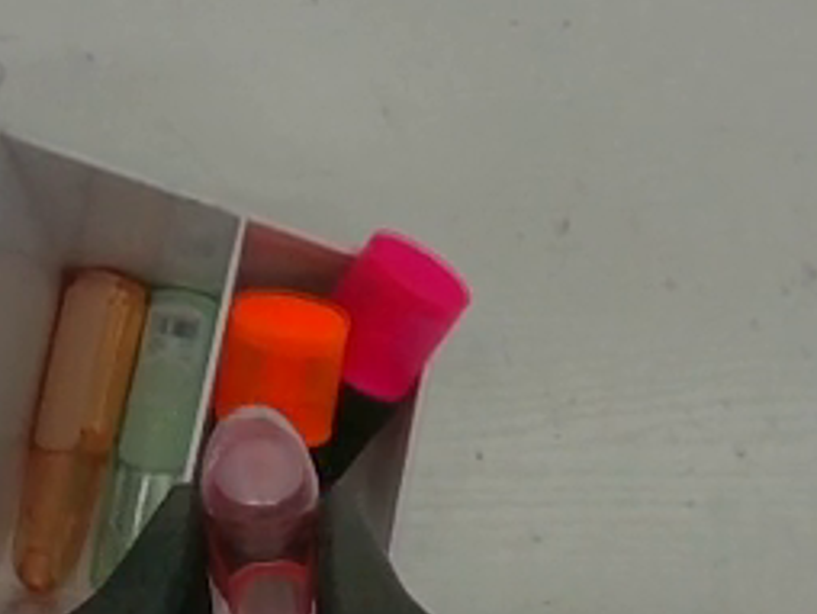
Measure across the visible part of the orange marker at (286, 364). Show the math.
Physical size: about 2.5 cm
Edge pixels: (224, 351), (338, 375)
Size in pixels = sqrt((338 - 224)^2 + (375 - 351)^2) = 116 px
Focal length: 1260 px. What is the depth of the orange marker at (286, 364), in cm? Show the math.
Depth = focal length * physical size / size in pixels = 1260 * 2.5 / 116 = 27.2 cm
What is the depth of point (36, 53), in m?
0.366
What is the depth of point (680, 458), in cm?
35.8
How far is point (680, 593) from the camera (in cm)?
35.2
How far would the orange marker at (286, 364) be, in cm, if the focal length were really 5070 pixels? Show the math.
Depth = focal length * physical size / size in pixels = 5070 * 2.5 / 116 = 109.3 cm
